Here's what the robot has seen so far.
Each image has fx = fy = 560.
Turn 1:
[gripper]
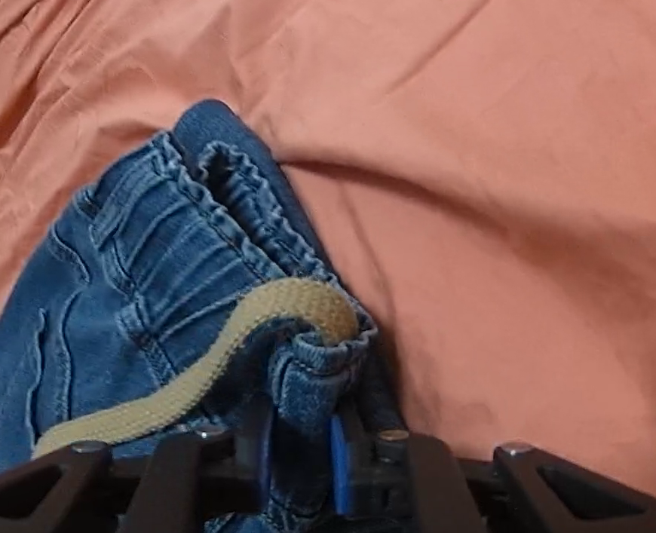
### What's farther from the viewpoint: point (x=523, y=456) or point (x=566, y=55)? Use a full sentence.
Of point (x=523, y=456) and point (x=566, y=55), the camera is farther from point (x=566, y=55).

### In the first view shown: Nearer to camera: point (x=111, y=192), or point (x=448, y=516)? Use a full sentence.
In the comparison between point (x=111, y=192) and point (x=448, y=516), the closer to the camera is point (x=448, y=516).

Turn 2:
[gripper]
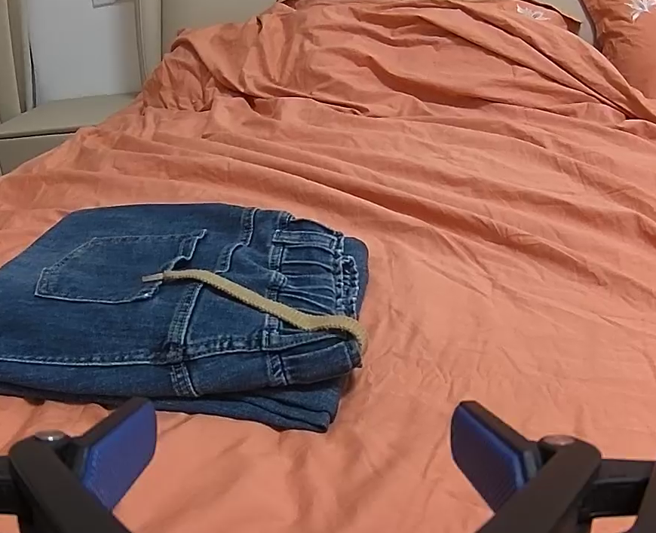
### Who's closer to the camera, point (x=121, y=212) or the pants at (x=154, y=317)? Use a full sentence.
In this photo, of point (x=121, y=212) and the pants at (x=154, y=317), the one closer to the camera is the pants at (x=154, y=317).

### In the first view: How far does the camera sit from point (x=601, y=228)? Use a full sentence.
Point (x=601, y=228) lies at roughly 121 millimeters from the camera.

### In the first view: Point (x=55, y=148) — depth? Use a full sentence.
The distance from the camera to point (x=55, y=148) is 539 millimeters.

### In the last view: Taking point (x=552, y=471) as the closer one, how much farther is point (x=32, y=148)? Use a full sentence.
With point (x=552, y=471) set to zero depth, point (x=32, y=148) sits at 1288 millimeters.

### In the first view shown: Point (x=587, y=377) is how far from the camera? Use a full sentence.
The distance from the camera to point (x=587, y=377) is 119 millimeters.

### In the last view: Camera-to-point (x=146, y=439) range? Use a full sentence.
Looking through the camera, point (x=146, y=439) is about 123 millimeters away.

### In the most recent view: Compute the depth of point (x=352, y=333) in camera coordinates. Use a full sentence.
The distance from the camera to point (x=352, y=333) is 364 millimeters.

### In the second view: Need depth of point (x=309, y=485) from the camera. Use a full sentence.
Seen from the camera, point (x=309, y=485) lies at a depth of 301 millimeters.

